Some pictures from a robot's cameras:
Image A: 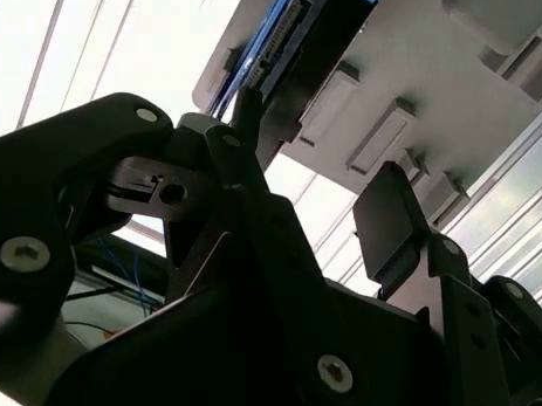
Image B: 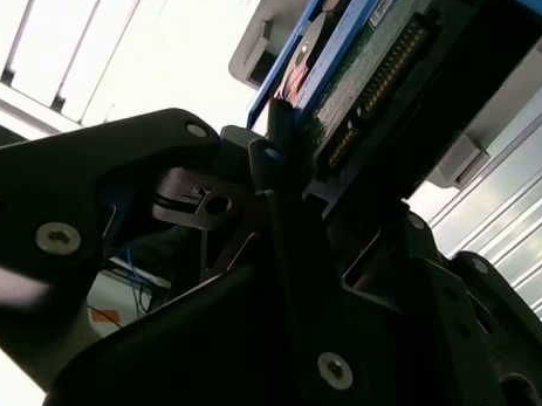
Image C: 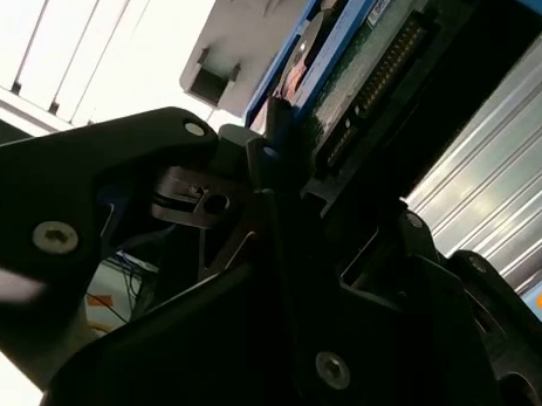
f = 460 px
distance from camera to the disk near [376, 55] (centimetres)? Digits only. 11.1
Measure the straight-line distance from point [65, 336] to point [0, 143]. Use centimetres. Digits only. 158.6
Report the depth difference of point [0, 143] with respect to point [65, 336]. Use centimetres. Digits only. 135.5
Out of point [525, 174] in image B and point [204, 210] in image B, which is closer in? point [204, 210] in image B
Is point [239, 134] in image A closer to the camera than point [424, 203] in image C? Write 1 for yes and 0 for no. 1
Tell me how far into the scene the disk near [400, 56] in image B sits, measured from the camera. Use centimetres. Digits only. 10.6
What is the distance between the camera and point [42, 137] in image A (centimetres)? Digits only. 8.7
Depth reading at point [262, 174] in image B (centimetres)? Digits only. 11.0
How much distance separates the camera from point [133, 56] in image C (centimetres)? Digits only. 44.7
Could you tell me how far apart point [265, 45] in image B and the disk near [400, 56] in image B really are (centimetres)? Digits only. 22.3
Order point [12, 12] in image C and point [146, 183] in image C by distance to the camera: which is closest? point [146, 183] in image C
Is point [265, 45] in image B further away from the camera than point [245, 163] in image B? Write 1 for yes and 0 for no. 1
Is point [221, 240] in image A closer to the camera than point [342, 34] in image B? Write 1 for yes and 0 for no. 1
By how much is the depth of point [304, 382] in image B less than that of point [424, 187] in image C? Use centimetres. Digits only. 45.5
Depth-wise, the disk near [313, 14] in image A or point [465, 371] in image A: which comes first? point [465, 371] in image A
